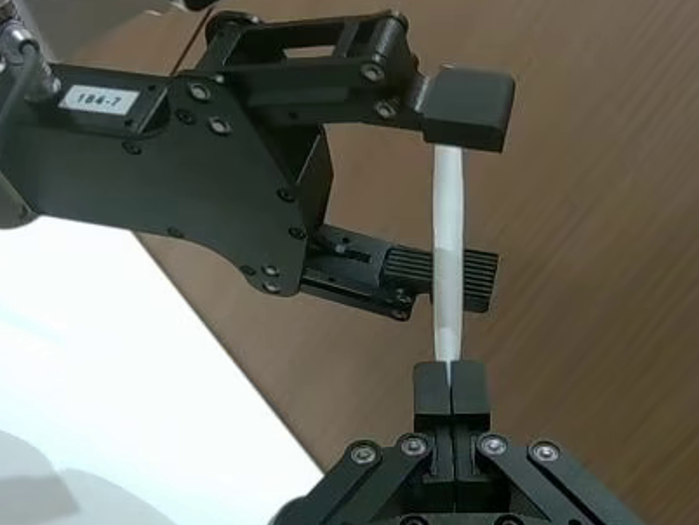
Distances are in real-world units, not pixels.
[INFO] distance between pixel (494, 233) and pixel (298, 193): 33 cm
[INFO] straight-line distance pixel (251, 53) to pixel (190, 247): 53 cm
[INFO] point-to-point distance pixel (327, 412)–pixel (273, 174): 41 cm
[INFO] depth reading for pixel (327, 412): 56 cm
